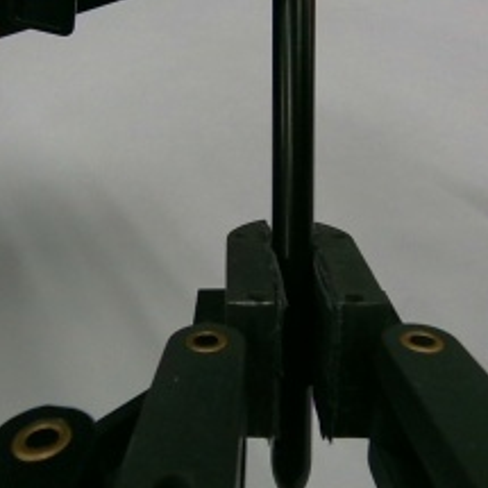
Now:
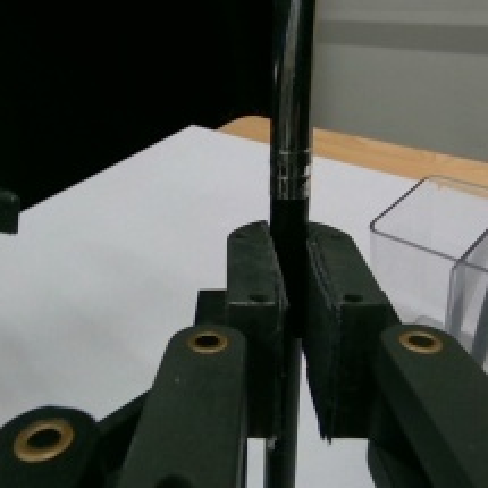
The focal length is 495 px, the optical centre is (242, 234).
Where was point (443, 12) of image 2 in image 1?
out of view
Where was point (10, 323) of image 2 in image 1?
[104, 111]
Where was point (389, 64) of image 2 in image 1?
out of view
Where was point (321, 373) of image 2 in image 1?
on the gripper
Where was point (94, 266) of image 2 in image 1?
[203, 66]
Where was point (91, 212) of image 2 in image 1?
[200, 10]
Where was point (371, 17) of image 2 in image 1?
out of view
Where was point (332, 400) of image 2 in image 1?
on the gripper
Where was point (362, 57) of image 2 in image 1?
out of view
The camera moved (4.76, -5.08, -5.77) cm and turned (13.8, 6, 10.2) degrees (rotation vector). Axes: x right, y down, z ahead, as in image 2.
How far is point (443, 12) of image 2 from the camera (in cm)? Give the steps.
In image 1: out of view, so can't triangulate
Depth by eye ≈ 133.9 cm
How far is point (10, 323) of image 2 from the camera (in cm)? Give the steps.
In image 1: (104, 111)
Lens distortion: small
Without the rotation = (104, 111) rotated by (-13.8, -6, -10.2) degrees = (41, 261)
Disparity in y = 261 − 323 = -62 px
Pixels from centre = 261 − 234 = 27 px
Depth = (focal length × move down − pixels from centre × move ahead) ÷ disparity = (495 × (-5.08) − 27 × (-5.77)) ÷ (-62) = (-2514.6 − (-155.79)) ÷ (-62) = -2358.81 ÷ (-62) = 38.0 cm
